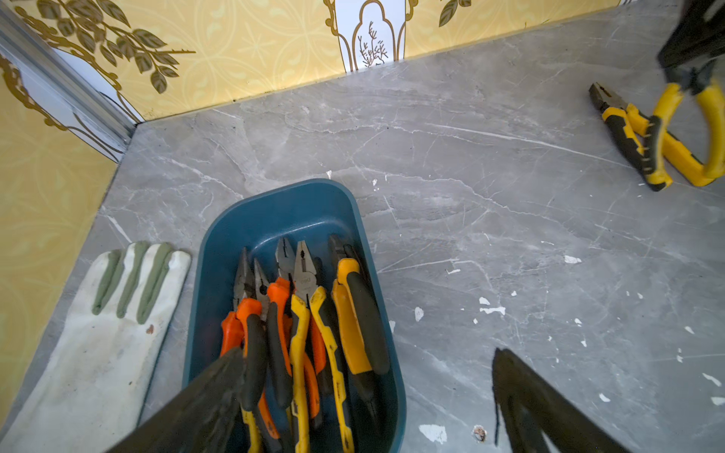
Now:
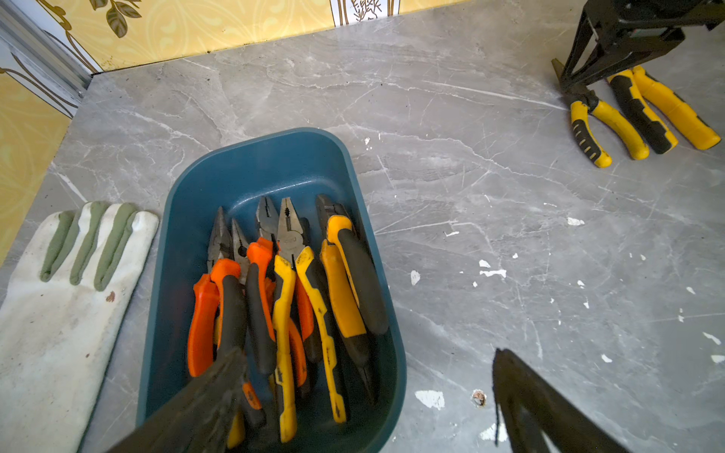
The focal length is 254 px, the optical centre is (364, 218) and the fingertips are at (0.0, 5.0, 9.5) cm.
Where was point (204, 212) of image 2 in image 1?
[230, 252]
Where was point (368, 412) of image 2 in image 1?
[374, 444]
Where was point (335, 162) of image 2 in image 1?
[344, 207]
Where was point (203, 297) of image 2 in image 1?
[229, 333]
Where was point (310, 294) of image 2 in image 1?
[323, 331]
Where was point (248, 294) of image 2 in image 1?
[268, 330]
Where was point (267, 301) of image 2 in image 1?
[285, 337]
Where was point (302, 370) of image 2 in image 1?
[315, 403]
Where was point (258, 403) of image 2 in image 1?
[276, 433]
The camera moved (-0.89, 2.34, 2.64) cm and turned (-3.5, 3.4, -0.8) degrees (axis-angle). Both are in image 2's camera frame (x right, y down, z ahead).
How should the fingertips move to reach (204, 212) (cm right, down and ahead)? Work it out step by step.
Match in image 1: (230, 252)
Lens distortion: small, but non-square pixels can throw off triangulation
Depth by eye ≈ 25.1 cm
Right of the camera = (x - centre x) × depth / focal length = (204 - 364) × 25.1 / 254 = -15.8 cm
Down from the camera = (y - centre y) × depth / focal length = (212 - 218) × 25.1 / 254 = -0.6 cm
Offset = (right, down, depth) - fingertips = (-15.8, -0.6, 25.1) - (0.0, 5.0, 9.5) = (-15.8, -5.6, 15.6) cm
Between the fingers? no
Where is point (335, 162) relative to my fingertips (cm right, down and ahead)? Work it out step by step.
Match in image 1: (344, 207)
Lens distortion: small, but non-square pixels can throw off triangulation
Depth by eye ≈ 25.0 cm
Right of the camera ≈ -2.9 cm
Down from the camera ≈ -5.2 cm
Offset = (right, down, depth) - fingertips = (-2.9, -5.2, 25.0) - (0.0, 5.0, 9.5) = (-2.9, -10.2, 15.5) cm
Between the fingers? no
